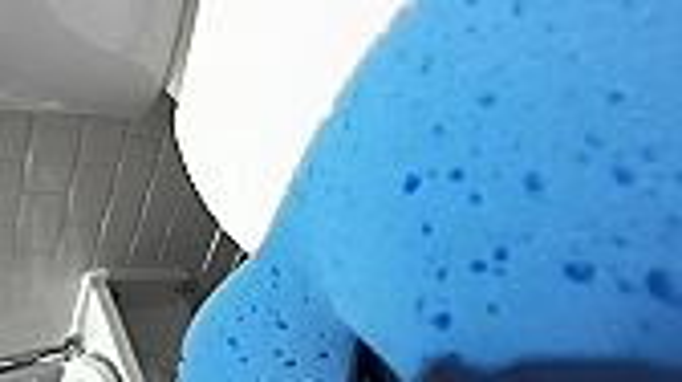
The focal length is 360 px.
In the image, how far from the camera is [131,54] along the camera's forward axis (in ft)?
1.711

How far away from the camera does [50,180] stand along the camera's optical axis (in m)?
0.727

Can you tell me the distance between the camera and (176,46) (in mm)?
545

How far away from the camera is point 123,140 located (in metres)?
0.767

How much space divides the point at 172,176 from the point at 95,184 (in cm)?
16.5

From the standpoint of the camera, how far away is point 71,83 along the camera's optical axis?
50.9 centimetres

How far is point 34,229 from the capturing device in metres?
0.763

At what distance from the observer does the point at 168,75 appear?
0.564 m

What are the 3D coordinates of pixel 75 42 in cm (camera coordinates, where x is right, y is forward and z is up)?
(-35.0, 48.1, 20.7)

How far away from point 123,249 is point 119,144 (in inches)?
12.36

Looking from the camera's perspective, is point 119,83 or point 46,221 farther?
point 46,221

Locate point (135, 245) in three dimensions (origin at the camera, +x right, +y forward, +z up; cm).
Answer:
(-52.2, 94.5, -13.8)

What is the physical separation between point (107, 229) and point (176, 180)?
20.0 cm

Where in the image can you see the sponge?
[489,205]

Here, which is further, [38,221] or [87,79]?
[38,221]

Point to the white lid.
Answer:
(265, 111)

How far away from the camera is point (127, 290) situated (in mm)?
966

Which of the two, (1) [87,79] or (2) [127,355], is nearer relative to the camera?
(1) [87,79]

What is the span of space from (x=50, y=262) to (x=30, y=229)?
110 mm
